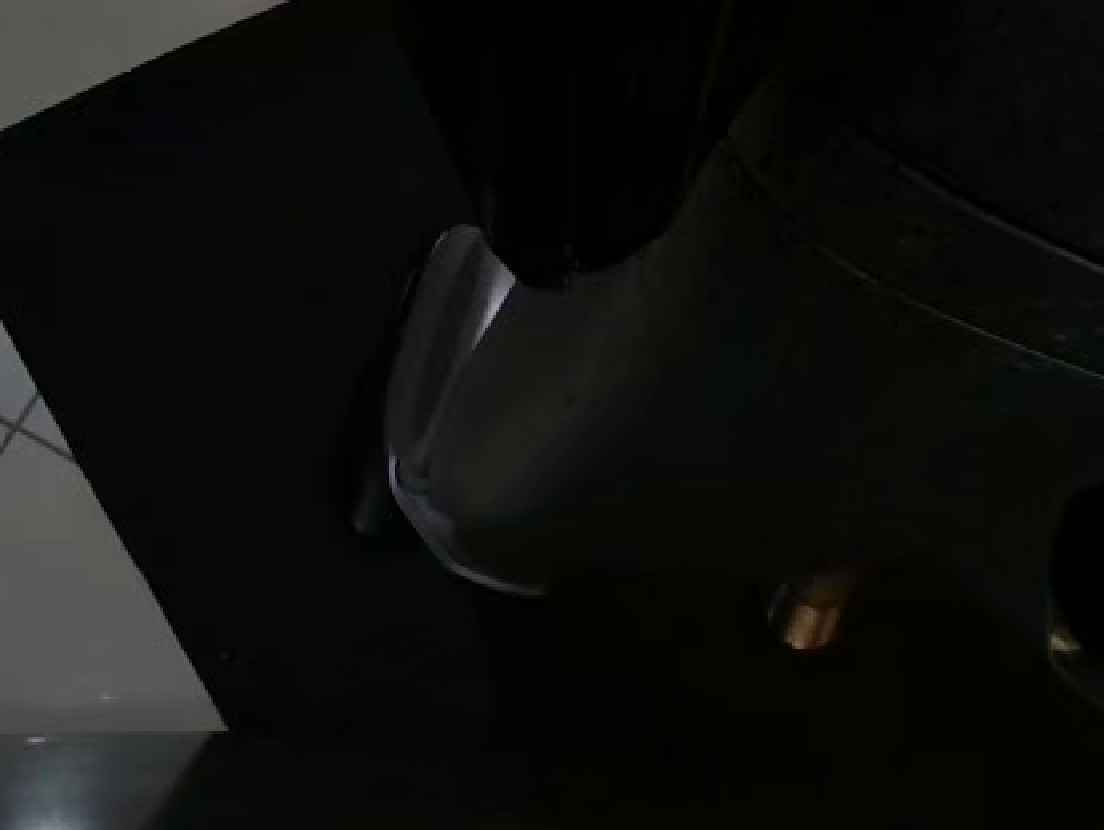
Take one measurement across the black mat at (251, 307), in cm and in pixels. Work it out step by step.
Real size ≈ 39.6 cm
Edge pixels: (150, 62), (423, 720)
Size in pixels = √((423 − 150)² + (720 − 62)²) = 712 px
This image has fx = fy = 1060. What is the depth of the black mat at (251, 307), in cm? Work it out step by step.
Distance from the camera = focal length × real size ÷ size in pixels = 1060 × 39.6 ÷ 712 = 59.0 cm
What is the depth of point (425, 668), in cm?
58.1
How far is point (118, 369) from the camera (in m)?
0.577
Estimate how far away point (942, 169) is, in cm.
11.3
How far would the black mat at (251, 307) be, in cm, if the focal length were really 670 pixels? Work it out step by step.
Distance from the camera = focal length × real size ÷ size in pixels = 670 × 39.6 ÷ 712 = 37.3 cm
